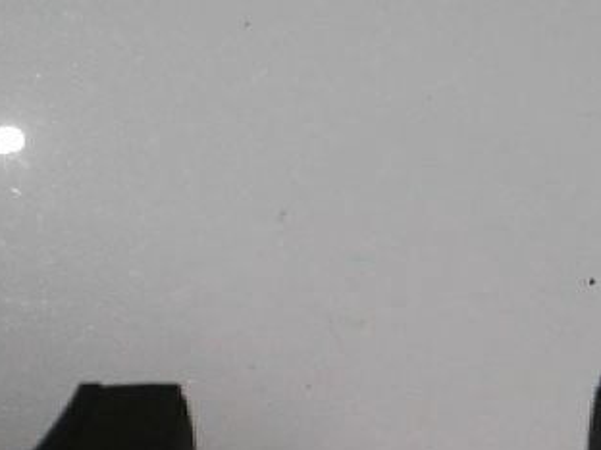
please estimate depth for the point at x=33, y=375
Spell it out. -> thirty-nine centimetres
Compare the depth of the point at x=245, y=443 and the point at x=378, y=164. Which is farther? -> the point at x=378, y=164
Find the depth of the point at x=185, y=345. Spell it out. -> forty-one centimetres
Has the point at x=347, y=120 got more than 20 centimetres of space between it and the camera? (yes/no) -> yes
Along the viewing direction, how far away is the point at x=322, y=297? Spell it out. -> forty-two centimetres
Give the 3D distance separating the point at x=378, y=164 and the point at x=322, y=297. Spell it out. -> eight centimetres
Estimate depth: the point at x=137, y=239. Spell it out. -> forty-two centimetres
